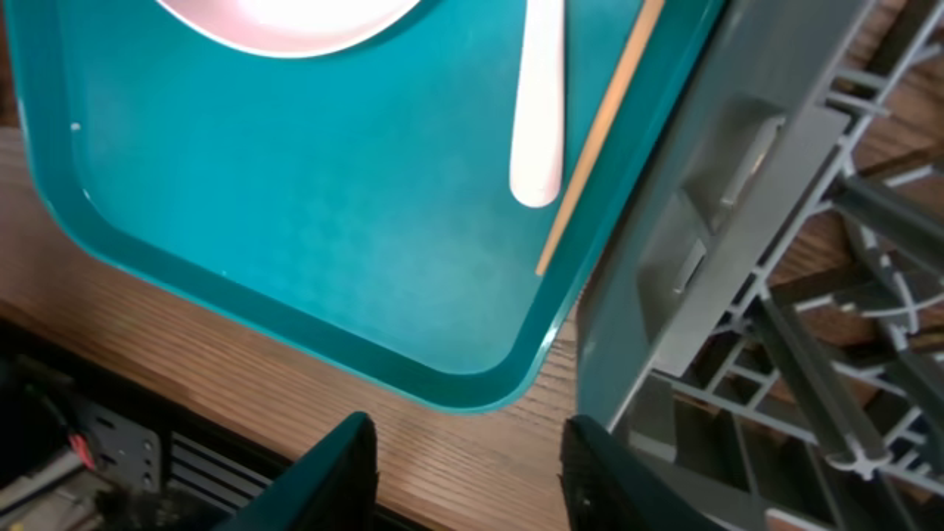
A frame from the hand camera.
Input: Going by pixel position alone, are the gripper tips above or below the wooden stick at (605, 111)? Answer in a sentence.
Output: In the picture, the gripper tips are below the wooden stick at (605, 111).
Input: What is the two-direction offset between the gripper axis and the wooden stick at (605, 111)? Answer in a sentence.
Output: Move 2 inches right and 2 inches up.
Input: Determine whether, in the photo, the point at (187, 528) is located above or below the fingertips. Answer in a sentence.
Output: In the photo, the point at (187, 528) is below the fingertips.
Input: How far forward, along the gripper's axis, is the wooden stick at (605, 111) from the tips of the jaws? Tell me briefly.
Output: About 5 inches along the axis.
